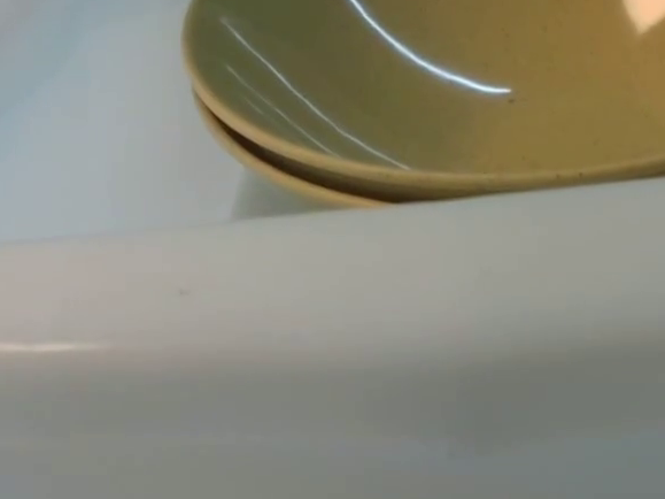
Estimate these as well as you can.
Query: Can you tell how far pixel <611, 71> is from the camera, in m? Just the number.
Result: 0.370
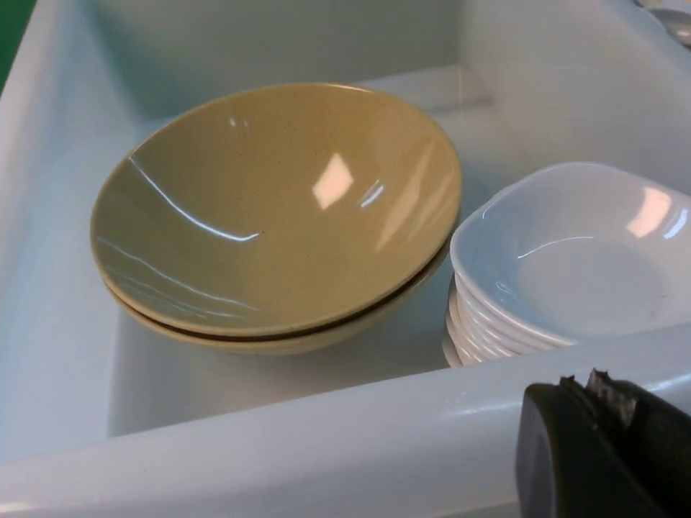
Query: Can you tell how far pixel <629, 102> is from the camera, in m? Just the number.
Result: 0.404
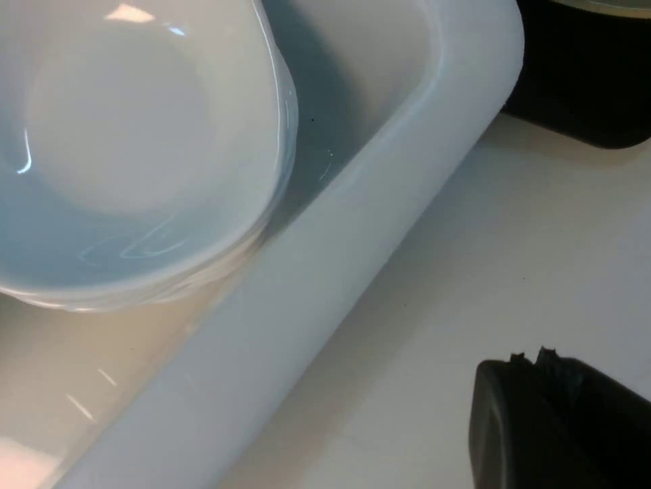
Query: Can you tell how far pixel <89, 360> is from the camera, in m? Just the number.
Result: 0.295
